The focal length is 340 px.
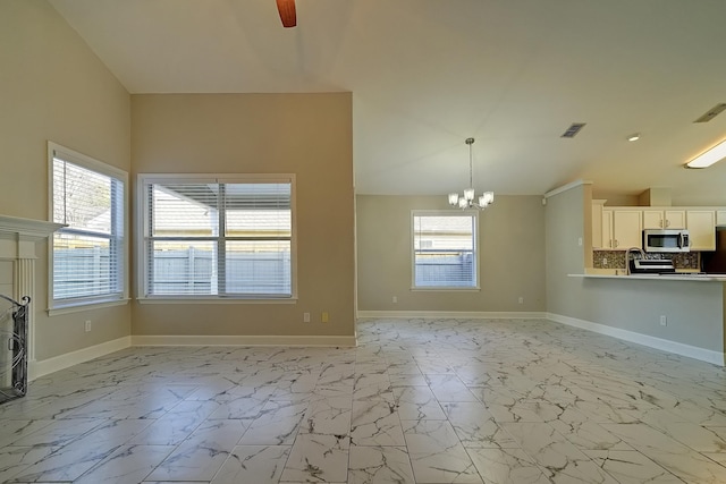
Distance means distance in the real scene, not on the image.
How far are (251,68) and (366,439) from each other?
4109mm

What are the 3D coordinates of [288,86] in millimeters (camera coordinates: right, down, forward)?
(-952, -1992, 4328)

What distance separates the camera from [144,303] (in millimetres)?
4484

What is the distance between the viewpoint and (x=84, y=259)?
3891 mm

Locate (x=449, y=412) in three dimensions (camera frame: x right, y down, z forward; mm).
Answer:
(632, 1240, 2461)

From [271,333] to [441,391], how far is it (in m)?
2.45

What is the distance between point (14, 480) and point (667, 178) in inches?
339

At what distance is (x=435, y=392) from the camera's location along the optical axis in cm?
284

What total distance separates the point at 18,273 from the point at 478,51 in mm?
5053

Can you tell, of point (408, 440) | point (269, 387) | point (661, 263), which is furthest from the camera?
point (661, 263)

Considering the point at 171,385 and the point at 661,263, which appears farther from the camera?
the point at 661,263

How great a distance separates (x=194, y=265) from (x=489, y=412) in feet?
12.9

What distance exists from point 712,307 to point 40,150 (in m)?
7.19

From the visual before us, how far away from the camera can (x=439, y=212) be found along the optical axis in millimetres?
6898

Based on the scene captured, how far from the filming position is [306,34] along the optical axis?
3.66m

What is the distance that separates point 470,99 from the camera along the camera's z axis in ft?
14.3

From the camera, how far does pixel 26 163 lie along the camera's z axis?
3215mm

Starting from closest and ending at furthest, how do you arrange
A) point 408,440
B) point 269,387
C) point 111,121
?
point 408,440
point 269,387
point 111,121

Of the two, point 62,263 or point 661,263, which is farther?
point 661,263

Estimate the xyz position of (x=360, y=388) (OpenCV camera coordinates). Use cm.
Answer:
(-2, 128, 295)

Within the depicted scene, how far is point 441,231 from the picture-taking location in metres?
6.96

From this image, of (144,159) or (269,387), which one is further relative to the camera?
(144,159)

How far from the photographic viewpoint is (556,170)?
19.3 ft
